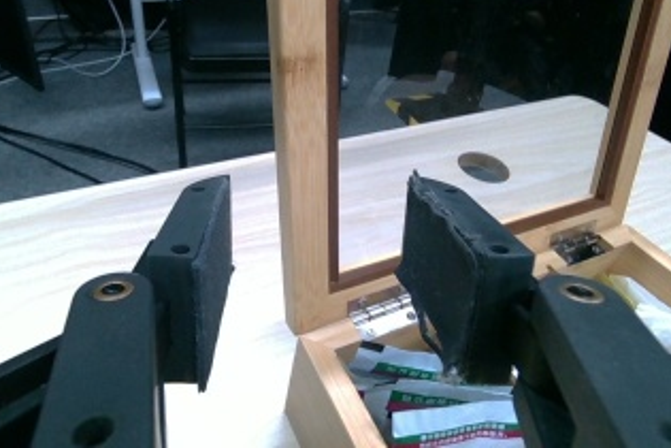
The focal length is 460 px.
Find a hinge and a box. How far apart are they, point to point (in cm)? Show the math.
Hinge: pixel (382, 314), depth ≈ 22.2 cm
Box: pixel (554, 201), depth ≈ 26.9 cm
Offset across the image ≈ 12.4 cm
Depth offset = 26.9 - 22.2 = 4.7 cm
Distance = √(offset across the image² + depth offset²) = √(12.4² + 4.7²) = 13.3 cm
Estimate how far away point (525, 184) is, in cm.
25.4
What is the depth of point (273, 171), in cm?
42.2
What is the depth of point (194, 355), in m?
0.076
